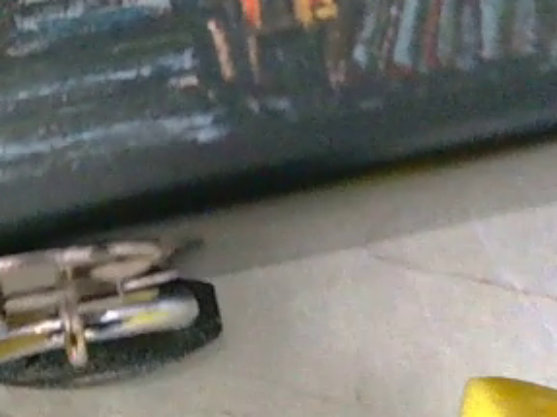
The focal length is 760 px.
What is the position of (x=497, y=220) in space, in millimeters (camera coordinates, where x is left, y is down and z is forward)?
(-40, 2, 144)

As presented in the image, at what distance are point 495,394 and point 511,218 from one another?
0.06 metres

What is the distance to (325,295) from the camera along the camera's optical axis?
5.47 inches

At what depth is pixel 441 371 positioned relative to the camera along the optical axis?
0.455 ft

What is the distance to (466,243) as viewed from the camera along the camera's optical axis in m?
0.14

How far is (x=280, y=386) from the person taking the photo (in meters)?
0.14

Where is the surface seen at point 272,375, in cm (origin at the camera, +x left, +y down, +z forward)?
(0.1, 2.9, 13.6)

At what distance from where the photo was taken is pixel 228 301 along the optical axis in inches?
5.40

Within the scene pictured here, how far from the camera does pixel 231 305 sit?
137 millimetres

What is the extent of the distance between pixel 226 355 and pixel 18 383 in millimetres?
36

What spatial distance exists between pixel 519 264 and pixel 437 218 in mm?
16

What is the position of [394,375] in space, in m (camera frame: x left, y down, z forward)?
(-0.020, 0.029, 0.138)

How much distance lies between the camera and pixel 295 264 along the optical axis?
0.14m

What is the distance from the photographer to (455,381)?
139 mm

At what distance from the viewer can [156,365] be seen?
13.2cm
